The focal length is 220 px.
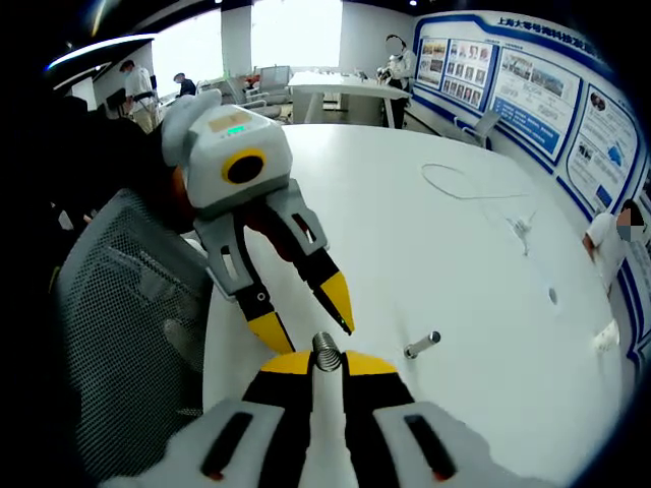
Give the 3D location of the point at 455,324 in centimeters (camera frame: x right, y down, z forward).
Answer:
(15.9, 9.4, 22.6)

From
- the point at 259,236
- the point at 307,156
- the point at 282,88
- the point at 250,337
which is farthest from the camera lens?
the point at 282,88

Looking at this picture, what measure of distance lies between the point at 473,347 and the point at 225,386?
0.958 ft

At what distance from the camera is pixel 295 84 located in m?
1.472

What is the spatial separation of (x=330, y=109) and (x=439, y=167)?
3.538 m

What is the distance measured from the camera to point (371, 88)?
5.065 ft

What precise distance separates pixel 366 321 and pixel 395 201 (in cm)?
23.3

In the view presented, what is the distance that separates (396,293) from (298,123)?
9.089 feet

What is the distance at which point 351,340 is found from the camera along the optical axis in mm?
215

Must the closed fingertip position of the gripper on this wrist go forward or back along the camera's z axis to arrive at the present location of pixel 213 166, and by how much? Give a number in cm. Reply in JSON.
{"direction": "back", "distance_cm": 2.6}

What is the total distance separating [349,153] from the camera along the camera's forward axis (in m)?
0.487

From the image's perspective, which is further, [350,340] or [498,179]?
[498,179]

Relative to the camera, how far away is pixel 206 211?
12.7 cm

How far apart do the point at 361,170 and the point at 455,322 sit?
347 mm

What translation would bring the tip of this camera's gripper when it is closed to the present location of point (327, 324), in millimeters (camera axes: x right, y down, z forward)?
(-7, 19, 100)

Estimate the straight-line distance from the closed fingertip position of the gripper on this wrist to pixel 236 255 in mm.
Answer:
91

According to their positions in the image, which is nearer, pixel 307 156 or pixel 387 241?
pixel 387 241

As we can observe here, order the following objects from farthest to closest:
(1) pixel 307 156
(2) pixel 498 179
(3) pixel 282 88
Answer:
(3) pixel 282 88 → (2) pixel 498 179 → (1) pixel 307 156

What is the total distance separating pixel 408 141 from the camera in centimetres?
58.3

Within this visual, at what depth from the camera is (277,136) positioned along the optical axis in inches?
4.42

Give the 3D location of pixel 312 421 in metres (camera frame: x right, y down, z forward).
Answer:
(-0.016, 0.164, 0.158)

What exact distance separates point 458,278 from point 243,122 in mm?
314

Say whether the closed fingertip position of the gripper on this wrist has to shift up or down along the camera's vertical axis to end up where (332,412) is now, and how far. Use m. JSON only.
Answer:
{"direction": "down", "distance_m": 0.095}

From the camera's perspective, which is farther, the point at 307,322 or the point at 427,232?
the point at 427,232

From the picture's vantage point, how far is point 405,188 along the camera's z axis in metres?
0.401

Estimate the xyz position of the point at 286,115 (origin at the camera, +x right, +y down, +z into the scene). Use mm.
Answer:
(-689, -2174, 2893)

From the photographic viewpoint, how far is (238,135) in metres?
0.100
